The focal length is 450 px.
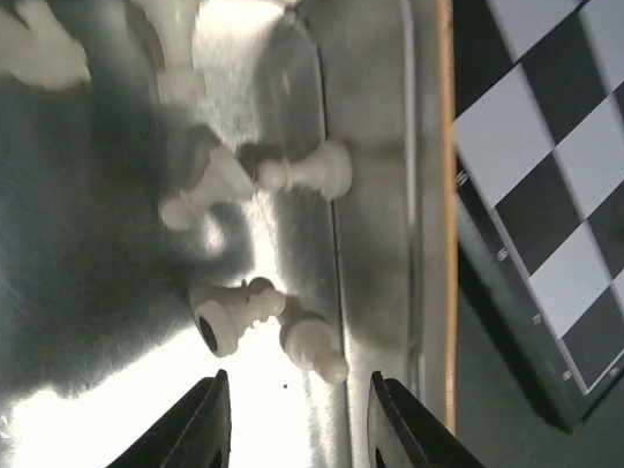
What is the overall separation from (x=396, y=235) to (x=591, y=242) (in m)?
0.105

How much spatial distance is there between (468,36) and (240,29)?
66mm

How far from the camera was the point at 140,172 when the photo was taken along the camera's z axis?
0.112 m

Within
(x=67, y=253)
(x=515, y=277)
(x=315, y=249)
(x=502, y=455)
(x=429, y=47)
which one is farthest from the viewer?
(x=502, y=455)

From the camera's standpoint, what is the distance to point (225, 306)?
4.74 inches

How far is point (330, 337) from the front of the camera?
136mm

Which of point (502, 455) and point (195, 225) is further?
point (502, 455)

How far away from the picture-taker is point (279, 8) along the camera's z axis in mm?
120

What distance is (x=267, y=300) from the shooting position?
12.5cm

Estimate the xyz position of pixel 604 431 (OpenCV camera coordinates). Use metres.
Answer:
(0.141, 0.095, 0.217)

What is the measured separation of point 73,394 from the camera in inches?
4.47

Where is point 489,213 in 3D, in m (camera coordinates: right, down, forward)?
(0.057, -0.006, 0.146)

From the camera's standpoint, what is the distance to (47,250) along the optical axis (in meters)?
0.107

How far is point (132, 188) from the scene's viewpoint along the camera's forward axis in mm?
112

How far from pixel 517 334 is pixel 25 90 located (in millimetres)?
166

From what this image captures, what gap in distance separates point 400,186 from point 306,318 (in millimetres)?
55

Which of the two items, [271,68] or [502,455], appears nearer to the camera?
[271,68]

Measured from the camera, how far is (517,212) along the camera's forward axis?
151mm

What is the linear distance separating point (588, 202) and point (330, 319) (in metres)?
0.104

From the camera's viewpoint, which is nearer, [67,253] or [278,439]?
[67,253]

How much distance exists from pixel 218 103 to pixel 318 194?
0.123ft

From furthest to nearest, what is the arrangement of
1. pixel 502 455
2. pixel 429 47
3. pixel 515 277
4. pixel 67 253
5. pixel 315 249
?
pixel 502 455 > pixel 515 277 > pixel 315 249 > pixel 67 253 > pixel 429 47

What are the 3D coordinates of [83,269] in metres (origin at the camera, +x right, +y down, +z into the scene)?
(-0.057, 0.009, 0.110)
